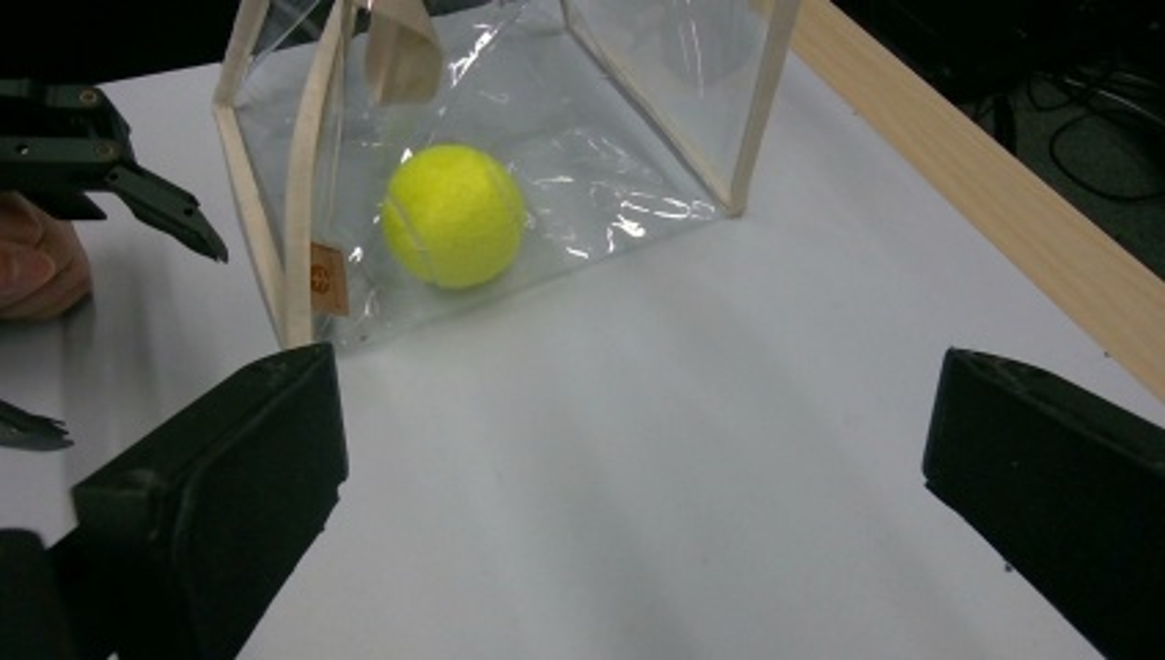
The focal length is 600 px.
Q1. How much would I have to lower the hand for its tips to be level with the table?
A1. 15.2 centimetres

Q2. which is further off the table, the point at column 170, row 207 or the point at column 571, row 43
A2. the point at column 170, row 207

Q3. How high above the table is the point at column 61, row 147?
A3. 10.5 centimetres

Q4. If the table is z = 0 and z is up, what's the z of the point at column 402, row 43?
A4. 9.3 centimetres

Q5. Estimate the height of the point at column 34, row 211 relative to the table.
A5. 7.6 centimetres

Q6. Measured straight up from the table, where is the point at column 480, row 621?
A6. 0.0 centimetres

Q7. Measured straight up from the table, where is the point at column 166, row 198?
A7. 9.4 centimetres

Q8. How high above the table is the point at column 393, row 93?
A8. 6.5 centimetres

